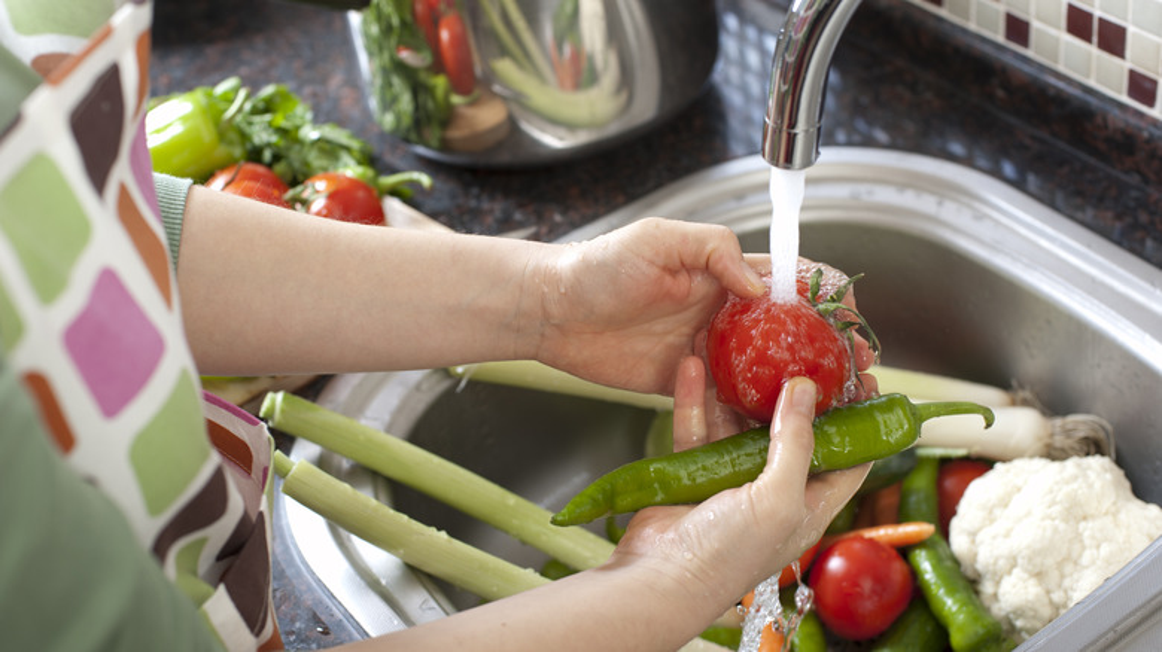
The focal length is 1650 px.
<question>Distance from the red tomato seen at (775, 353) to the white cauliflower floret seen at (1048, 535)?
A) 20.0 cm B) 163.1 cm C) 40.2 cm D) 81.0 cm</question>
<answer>A) 20.0 cm</answer>
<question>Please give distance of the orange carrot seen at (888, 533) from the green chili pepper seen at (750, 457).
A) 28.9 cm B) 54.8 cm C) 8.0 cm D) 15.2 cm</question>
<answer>D) 15.2 cm</answer>
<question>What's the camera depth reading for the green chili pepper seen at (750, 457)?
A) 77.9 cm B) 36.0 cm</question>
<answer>A) 77.9 cm</answer>
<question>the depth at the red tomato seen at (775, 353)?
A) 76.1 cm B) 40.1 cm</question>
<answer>A) 76.1 cm</answer>
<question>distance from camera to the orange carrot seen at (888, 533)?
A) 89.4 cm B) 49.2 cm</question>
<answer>A) 89.4 cm</answer>
